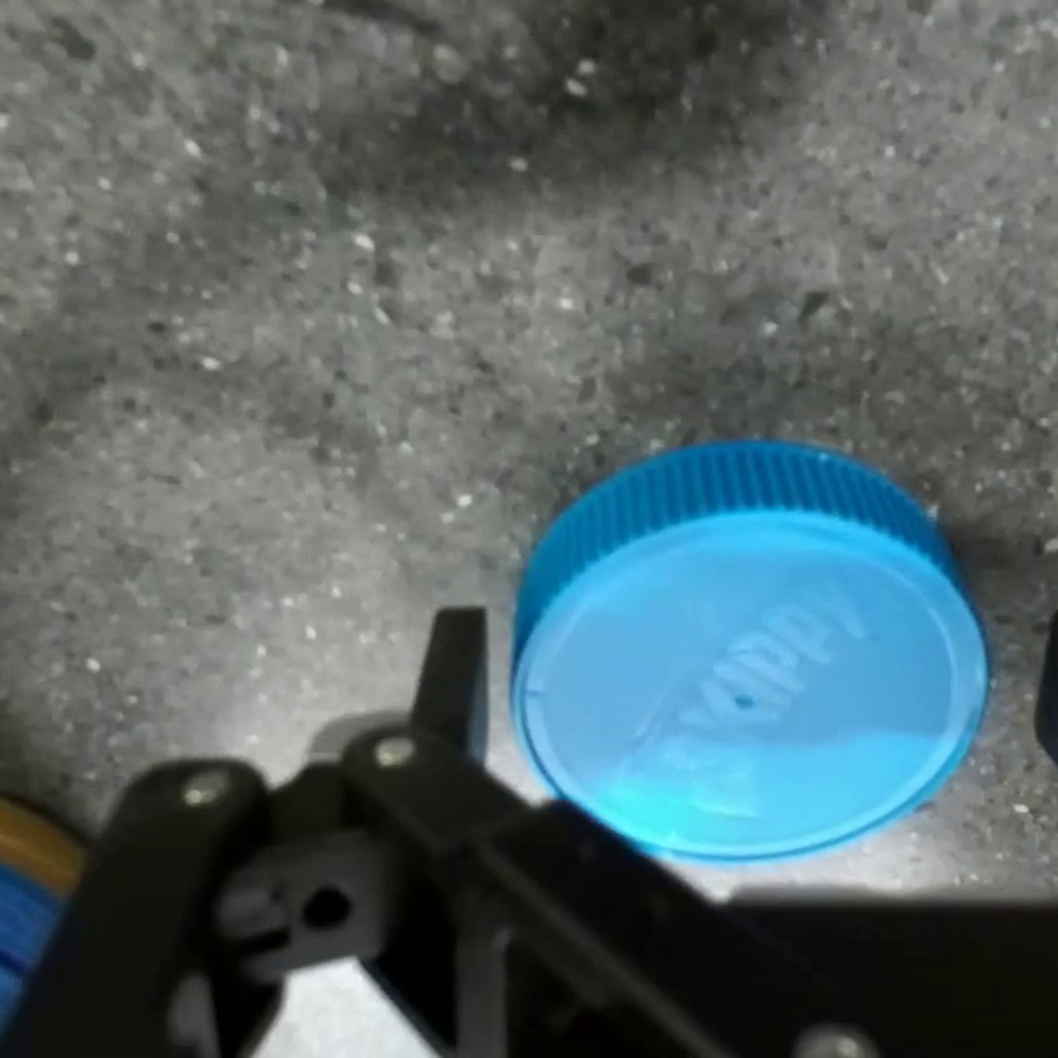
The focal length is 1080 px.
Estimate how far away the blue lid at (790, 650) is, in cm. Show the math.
Actual size ≈ 6.5 cm
Endpoints: (513, 650), (985, 650)
Apparent size = 985 - 513 = 472 px
Distance = focal length × actual size / apparent size = 1080 × 6.5 / 472 = 14.9 cm
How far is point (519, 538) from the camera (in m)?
0.166
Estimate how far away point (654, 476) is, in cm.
14.9
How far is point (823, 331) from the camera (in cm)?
14.6
